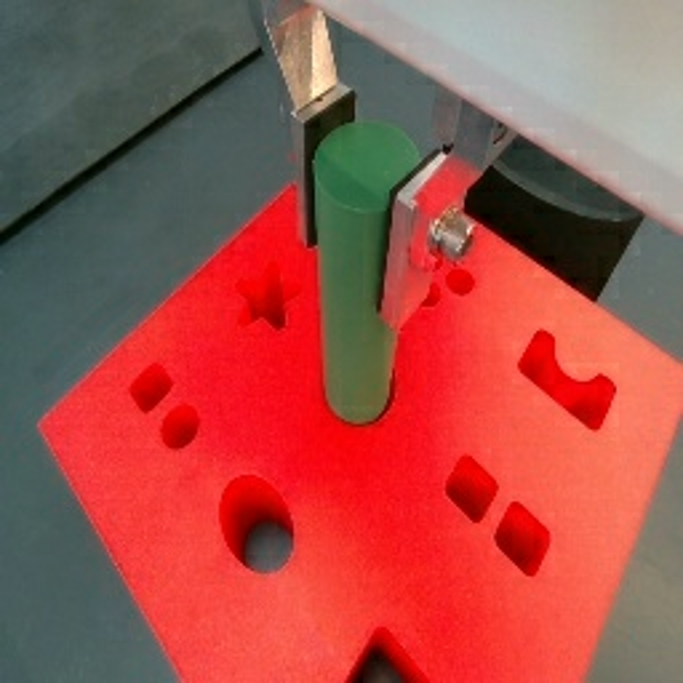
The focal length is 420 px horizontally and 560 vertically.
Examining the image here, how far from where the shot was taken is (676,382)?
0.200 meters

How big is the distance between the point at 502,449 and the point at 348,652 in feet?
0.305

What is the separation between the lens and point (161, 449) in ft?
0.632

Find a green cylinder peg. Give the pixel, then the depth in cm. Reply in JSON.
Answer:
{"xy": [350, 268], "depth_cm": 13.0}

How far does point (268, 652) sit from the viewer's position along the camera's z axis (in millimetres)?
156

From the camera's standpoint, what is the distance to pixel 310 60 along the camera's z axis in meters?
0.120

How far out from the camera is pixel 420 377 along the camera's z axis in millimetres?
205

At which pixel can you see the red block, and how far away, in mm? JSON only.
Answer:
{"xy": [188, 468], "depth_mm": 188}

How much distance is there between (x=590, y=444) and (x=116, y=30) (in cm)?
42.5

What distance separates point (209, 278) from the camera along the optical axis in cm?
23.8

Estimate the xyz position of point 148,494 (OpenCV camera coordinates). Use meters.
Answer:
(-0.082, 0.050, 0.184)

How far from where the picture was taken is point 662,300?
282 millimetres

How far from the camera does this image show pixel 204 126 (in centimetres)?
38.3

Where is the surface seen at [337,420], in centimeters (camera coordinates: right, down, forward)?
(0.2, 2.7, 19.6)

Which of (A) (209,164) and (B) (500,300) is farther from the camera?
(A) (209,164)

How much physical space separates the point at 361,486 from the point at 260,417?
0.177 feet

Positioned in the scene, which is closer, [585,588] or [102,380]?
[585,588]

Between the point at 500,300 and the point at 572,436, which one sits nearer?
the point at 572,436

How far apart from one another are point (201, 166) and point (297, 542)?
275 mm
